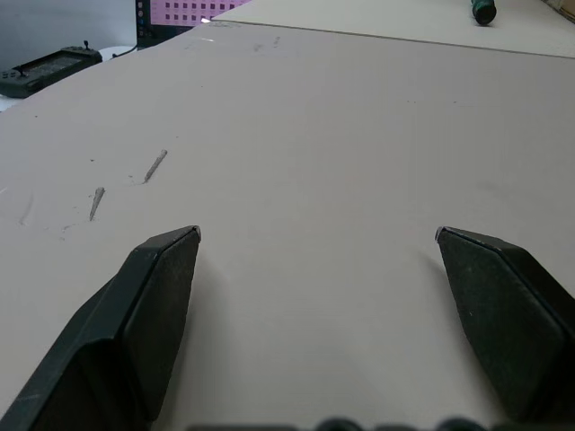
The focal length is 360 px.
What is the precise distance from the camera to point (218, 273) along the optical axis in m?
0.109

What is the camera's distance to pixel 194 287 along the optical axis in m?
0.105

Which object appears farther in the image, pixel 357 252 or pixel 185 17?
pixel 185 17

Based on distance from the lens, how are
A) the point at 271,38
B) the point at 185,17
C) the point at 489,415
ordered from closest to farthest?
the point at 489,415 < the point at 271,38 < the point at 185,17

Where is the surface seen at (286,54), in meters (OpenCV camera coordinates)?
(-0.001, -0.121, 0.264)

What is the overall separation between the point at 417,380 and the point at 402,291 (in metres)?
0.026

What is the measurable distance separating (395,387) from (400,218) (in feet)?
0.201

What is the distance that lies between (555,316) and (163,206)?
0.119 m

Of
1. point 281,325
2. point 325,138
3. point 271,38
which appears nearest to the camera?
point 281,325

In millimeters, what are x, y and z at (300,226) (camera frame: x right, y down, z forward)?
(5, 4, 124)

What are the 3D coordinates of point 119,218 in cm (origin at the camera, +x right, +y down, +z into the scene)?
(-6.0, 0.1, 12.6)

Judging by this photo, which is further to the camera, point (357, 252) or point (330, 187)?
point (330, 187)

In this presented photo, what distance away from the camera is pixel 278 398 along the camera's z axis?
0.264 ft

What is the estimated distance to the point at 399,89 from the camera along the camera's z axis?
0.212 meters

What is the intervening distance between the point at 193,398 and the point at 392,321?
0.176 ft

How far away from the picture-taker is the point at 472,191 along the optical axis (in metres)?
0.138

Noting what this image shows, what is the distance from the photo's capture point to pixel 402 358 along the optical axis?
87 mm

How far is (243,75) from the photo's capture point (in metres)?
0.231

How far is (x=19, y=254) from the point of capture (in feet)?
0.371

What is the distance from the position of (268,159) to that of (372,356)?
0.312 feet

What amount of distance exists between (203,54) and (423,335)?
0.831 ft

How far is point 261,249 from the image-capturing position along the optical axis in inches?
4.56
